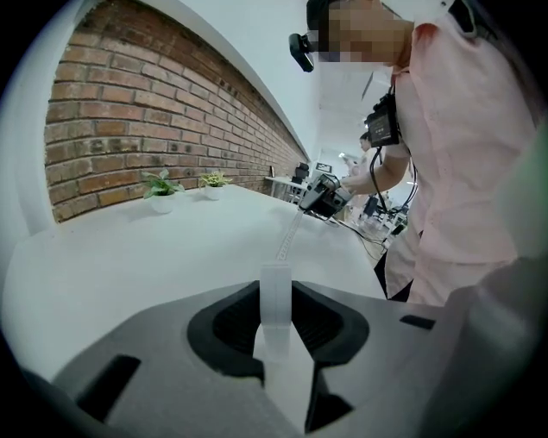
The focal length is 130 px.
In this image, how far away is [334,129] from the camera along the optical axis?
3139mm

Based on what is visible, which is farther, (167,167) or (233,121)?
(233,121)

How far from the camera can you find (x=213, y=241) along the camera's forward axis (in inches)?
7.23

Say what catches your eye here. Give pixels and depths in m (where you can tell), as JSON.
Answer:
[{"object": "case", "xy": [274, 296], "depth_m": 0.092}, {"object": "tape", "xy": [287, 242]}]

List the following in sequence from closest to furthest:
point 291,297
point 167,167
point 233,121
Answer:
point 291,297, point 167,167, point 233,121

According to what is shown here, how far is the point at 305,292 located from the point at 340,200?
0.330 metres

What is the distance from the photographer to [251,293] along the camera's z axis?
88 mm

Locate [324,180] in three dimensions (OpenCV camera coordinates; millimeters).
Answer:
(144, -109, 343)

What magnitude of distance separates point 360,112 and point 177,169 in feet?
13.991

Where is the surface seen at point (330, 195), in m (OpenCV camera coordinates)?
(0.161, -0.068, 0.350)

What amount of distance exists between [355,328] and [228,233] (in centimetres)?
20.9

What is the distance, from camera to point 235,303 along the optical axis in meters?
0.072

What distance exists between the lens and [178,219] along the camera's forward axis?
7.85 inches

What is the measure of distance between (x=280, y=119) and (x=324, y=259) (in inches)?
54.79

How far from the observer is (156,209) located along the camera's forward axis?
195 mm

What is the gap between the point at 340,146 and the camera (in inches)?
138.89

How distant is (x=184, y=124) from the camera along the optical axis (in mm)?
427

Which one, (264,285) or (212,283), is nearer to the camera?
(264,285)
